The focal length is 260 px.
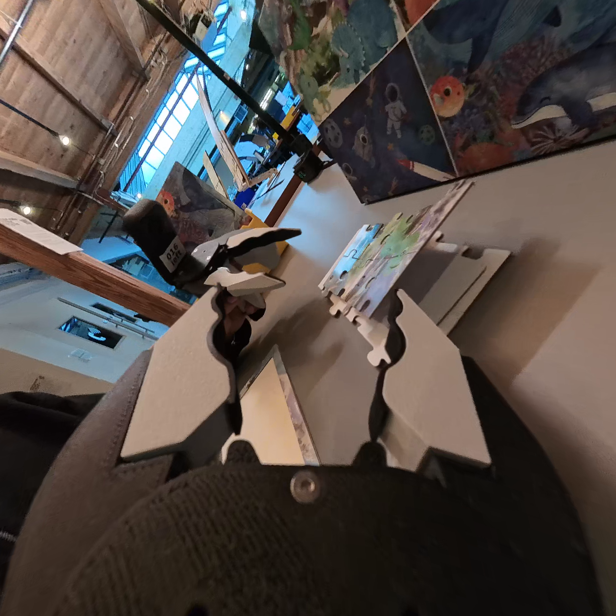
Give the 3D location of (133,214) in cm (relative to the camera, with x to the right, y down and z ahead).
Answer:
(-18.0, -9.7, 26.7)

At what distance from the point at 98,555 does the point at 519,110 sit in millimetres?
265

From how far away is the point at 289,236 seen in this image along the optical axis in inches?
12.09

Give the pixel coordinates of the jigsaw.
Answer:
(393, 253)

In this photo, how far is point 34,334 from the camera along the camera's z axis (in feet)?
11.825

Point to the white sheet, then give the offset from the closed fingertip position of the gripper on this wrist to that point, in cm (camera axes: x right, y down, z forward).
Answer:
(466, 276), offset (10.6, -0.7, 2.0)

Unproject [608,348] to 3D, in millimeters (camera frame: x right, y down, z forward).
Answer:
(122, 17, 105)

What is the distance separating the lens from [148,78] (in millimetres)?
4984

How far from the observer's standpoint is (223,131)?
1.081 m

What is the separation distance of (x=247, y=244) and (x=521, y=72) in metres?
0.268

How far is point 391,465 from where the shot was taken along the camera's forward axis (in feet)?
0.269

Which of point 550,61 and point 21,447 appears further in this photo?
point 21,447

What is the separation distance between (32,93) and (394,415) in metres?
5.511

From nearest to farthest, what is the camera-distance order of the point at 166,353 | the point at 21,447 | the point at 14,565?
1. the point at 14,565
2. the point at 166,353
3. the point at 21,447

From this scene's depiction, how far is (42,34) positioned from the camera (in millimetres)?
3006

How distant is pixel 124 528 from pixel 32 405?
487 mm

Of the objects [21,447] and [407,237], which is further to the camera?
[21,447]

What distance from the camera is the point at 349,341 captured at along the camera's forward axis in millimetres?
239

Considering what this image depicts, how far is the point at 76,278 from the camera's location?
1659 millimetres
